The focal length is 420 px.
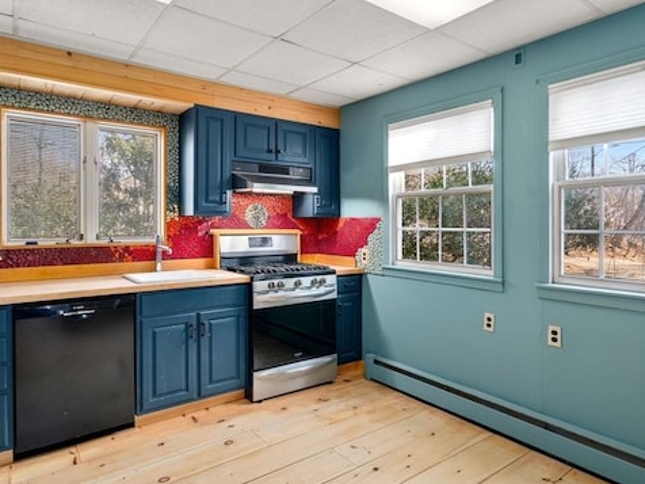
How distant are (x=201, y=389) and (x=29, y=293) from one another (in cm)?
131

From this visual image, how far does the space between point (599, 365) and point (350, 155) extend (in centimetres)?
261

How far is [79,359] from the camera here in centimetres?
254

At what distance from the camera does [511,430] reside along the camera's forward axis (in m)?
2.72

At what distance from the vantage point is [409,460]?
8.08ft

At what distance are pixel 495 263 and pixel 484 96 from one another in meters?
1.15

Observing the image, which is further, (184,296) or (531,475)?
(184,296)

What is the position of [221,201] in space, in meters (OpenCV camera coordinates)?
(-0.85, -0.34, 3.45)

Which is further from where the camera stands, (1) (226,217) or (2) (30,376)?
(1) (226,217)

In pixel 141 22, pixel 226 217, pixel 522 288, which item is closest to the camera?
pixel 141 22

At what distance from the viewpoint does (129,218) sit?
10.8 ft

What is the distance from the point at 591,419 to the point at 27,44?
4.05 meters

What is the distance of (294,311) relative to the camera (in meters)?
3.43

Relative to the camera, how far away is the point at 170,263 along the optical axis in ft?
11.4

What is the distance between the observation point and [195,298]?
299cm

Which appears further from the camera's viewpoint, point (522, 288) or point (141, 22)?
point (522, 288)

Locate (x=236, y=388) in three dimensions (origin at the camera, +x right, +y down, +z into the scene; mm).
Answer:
(-664, 1115, 3225)

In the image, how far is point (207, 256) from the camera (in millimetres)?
3698

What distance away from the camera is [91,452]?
8.17 ft

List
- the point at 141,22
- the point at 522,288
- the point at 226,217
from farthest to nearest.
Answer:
the point at 226,217, the point at 522,288, the point at 141,22

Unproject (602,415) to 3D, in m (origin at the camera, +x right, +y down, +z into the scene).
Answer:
(1.53, 0.95, 2.39)

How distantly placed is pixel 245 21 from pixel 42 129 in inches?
68.9

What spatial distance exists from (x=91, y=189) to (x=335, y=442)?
251cm
